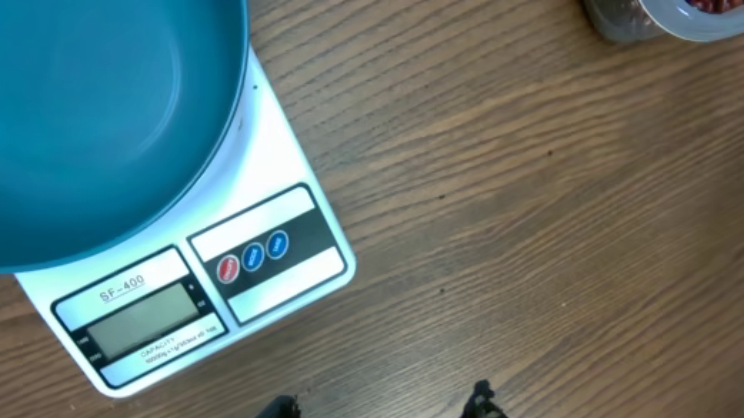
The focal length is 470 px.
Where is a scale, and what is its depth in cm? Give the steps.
Position in the image: (243, 256)
Edges: (34, 304), (306, 162)
Size in the image = sqrt((306 - 34)**2 + (304 - 162)**2) = 307 px
True size ~ 15.1 cm
Depth = focal length * true size / size in the image = 470 * 15.1 / 307 = 23.1 cm
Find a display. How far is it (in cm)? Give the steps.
Position in the image: (164, 308)
Edges: (98, 344), (190, 298)
Size in the image = sqrt((190 - 98)**2 + (344 - 298)**2) = 103 px
True size ~ 5.1 cm
Depth = focal length * true size / size in the image = 470 * 5.1 / 103 = 23.3 cm
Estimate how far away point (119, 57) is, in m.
0.207
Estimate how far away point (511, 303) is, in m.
0.299
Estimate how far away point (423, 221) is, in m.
0.281
